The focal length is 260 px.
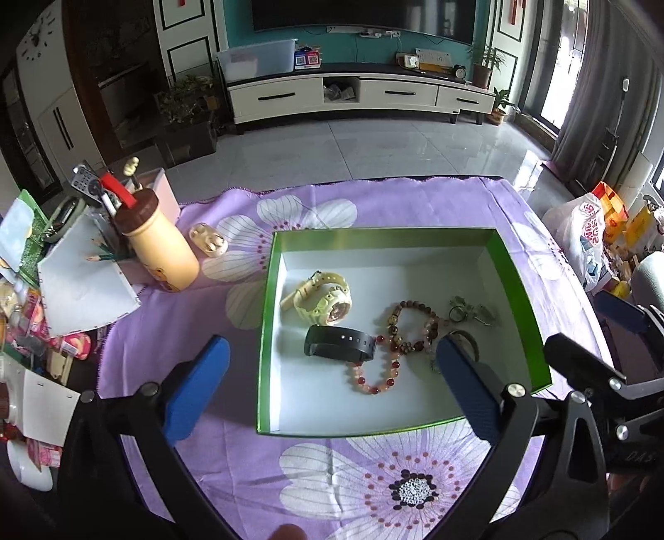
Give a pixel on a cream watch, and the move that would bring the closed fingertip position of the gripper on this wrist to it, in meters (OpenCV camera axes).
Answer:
(323, 303), offset (-0.008, 0.006, 0.127)

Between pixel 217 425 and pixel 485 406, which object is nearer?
pixel 485 406

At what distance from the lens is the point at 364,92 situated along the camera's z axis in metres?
1.415

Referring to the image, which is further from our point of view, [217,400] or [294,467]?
[217,400]

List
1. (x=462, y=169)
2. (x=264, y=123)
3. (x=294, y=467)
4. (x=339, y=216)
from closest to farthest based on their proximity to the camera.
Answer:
(x=294, y=467)
(x=339, y=216)
(x=462, y=169)
(x=264, y=123)

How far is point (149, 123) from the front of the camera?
6.584 ft

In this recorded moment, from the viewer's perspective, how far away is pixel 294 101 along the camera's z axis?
140.0cm

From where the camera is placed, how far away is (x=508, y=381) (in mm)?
229

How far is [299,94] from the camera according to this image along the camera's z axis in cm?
137.0

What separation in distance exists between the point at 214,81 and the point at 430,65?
1.613 m

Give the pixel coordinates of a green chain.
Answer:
(473, 311)

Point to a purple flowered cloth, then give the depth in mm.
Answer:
[373,477], 184 mm

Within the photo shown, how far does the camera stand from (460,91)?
1430 millimetres

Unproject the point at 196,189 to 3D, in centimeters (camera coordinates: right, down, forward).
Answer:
(-73.1, -39.6, 119.4)

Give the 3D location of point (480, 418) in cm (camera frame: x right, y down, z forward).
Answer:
(5.1, 5.3, 6.4)

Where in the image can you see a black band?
(338,342)

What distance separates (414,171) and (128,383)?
140.7 cm

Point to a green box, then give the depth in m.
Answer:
[265,332], 0.213 m

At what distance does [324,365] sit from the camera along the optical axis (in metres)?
0.258

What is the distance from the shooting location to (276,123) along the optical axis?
158.1 cm

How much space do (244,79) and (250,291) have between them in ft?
5.097

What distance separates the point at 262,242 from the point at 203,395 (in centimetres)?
29.6

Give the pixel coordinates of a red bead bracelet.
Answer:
[373,376]
